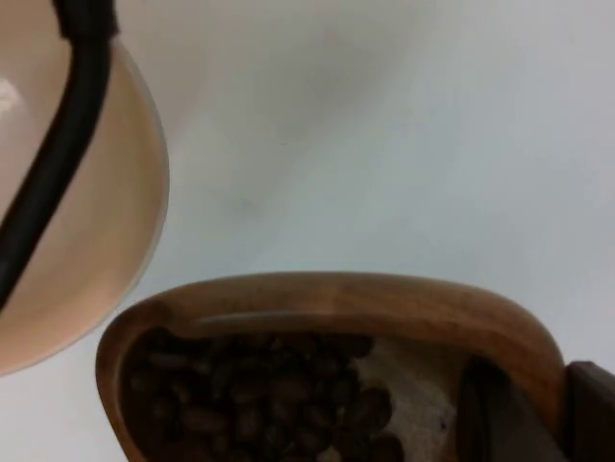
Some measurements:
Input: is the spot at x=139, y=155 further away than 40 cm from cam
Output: no
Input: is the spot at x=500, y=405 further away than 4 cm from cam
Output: yes
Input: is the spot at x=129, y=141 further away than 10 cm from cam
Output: yes
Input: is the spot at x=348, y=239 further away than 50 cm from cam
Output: no
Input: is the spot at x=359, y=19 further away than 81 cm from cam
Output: no
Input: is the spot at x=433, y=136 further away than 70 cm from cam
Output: no
